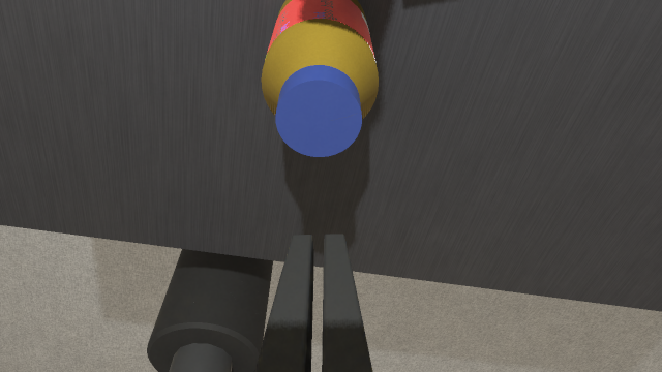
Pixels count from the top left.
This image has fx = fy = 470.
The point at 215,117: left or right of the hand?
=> left
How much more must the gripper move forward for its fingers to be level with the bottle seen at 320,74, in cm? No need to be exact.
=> 7 centimeters
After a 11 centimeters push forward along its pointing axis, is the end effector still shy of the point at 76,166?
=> yes
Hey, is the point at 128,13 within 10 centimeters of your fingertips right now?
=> no
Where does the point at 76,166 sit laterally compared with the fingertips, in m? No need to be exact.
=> left by 0.15 meters
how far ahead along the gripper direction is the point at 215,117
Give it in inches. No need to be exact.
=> 6 inches
